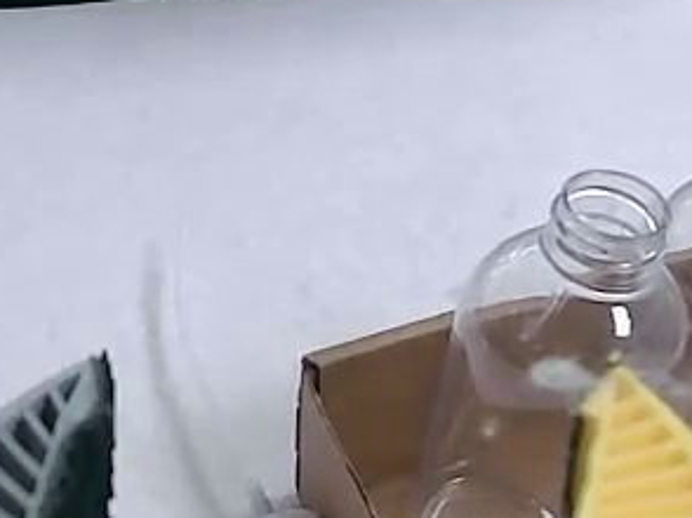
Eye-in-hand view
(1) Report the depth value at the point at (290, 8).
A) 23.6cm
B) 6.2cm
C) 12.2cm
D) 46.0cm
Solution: D
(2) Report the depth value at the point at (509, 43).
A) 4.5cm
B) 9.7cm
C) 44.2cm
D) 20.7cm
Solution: C
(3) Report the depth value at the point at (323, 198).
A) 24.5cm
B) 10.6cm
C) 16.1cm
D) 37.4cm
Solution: D
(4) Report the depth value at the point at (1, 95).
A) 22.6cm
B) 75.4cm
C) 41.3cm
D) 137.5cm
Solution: C
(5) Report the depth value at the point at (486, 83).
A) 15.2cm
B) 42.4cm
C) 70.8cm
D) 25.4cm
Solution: B
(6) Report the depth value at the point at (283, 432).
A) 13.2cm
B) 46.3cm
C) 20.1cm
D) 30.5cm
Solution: D
